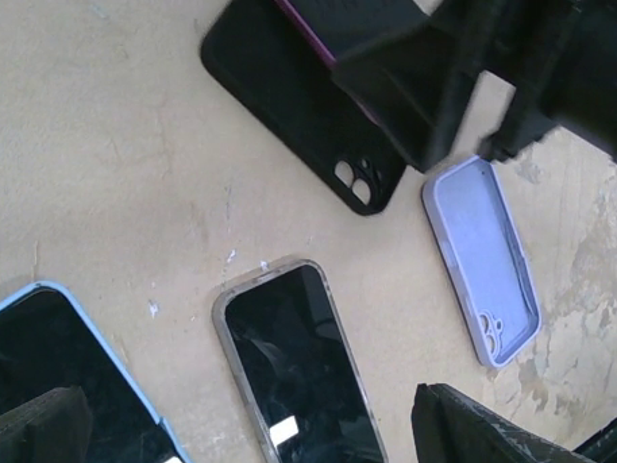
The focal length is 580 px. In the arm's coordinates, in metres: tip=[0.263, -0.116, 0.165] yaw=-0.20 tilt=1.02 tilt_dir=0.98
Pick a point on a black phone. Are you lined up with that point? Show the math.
Black phone: at (276, 315)
Spot straight below the gripper: (100, 371)
Gap right in the picture: about 0.098 m
Gap up in the picture: about 0.030 m
Picture right, in the arm's axes = (cos(yaw), sin(yaw)) = (cos(-0.20), sin(-0.20)) = (0.980, -0.199)
Picture up, in the arm's axes = (-sin(yaw), cos(yaw)) = (0.199, 0.980)
Move = gap right * picture right + gap up * picture up = 0.098 * (0.980, -0.199) + 0.030 * (0.199, 0.980) = (0.102, 0.010) m
Target = tip + move = (0.263, -0.116) + (0.102, 0.010) = (0.365, -0.106) m
Length of the move = sqrt(0.102^2 + 0.010^2) = 0.102 m
Lined up (within 0.02 m)? 0.102 >= 0.02, so no
